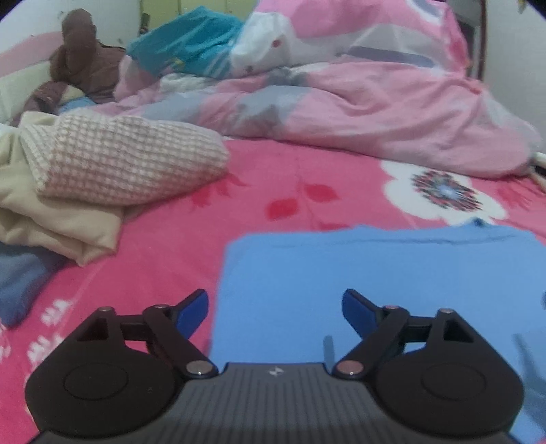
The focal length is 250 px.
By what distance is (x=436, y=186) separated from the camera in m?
0.38

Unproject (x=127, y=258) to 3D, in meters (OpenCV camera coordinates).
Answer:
(-0.178, 0.031, 0.269)

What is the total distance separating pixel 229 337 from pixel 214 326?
1.7 cm

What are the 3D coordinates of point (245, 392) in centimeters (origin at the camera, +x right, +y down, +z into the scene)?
(-0.7, 3.7, 5.0)

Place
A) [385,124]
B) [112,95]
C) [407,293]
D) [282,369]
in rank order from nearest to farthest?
[282,369] → [407,293] → [385,124] → [112,95]

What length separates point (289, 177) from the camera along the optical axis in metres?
0.40

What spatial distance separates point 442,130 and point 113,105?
34.23 inches

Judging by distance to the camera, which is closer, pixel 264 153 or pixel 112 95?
pixel 264 153

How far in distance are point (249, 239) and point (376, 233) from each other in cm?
14.6

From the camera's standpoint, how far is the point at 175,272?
0.25m

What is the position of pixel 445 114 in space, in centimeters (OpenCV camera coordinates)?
(35.4, -24.4, 39.8)

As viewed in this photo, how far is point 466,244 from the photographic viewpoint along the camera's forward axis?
0.843 feet

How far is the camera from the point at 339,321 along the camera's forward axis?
20.0cm

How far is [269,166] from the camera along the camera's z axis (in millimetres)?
423

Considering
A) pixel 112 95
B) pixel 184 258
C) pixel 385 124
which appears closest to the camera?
pixel 184 258

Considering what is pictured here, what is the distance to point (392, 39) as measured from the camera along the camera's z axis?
0.44 m

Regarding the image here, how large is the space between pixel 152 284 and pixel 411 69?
64.9cm

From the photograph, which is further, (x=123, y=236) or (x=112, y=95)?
(x=112, y=95)

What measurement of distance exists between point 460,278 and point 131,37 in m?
1.31

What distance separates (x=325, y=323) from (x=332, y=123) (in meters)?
0.38

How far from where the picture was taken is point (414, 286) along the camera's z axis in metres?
0.22

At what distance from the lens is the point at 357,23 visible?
17.42 inches
